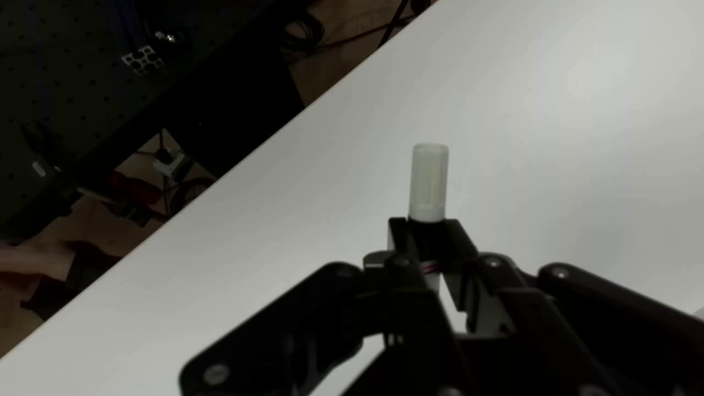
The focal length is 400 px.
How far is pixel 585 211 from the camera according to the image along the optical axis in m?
0.378

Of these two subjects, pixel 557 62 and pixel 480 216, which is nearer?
pixel 480 216

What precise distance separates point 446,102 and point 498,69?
0.219 feet

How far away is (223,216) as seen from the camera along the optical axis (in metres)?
0.418

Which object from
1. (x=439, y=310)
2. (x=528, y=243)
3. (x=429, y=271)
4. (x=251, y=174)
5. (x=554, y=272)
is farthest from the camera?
(x=251, y=174)

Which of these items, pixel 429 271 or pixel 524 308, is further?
pixel 429 271

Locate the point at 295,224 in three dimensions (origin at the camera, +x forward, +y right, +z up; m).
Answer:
(0.406, -0.059, -0.025)

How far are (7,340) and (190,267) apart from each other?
1274 mm

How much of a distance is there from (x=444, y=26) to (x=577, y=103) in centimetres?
16.5

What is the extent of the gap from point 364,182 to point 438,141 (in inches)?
3.44

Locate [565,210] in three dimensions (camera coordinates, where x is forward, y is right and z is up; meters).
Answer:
(0.380, 0.199, -0.010)

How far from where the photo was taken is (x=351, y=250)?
392mm

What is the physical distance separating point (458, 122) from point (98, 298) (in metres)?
0.406

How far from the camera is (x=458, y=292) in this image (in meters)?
0.142

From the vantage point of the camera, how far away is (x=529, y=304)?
9.9 centimetres

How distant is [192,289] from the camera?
1.304 ft

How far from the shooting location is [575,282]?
0.115m

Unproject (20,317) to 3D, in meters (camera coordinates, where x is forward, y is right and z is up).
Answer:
(1.248, -1.030, -0.362)

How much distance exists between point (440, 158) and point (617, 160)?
31.9cm

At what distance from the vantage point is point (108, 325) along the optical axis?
39.6 cm

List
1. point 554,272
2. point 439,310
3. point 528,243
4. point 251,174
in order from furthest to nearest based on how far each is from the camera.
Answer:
1. point 251,174
2. point 528,243
3. point 554,272
4. point 439,310

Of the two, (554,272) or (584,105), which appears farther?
(584,105)

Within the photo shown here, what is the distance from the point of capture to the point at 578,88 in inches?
16.33
